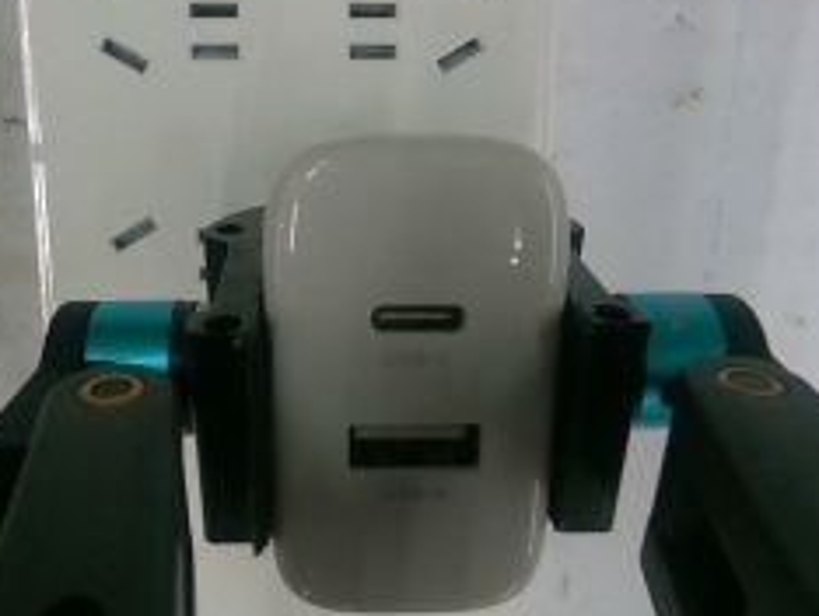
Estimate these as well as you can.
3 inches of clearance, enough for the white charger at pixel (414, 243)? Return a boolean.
true
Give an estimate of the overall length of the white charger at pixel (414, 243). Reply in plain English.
That's around 1.9 inches.
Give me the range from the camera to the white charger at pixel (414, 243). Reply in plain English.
I'd say 2.8 inches.
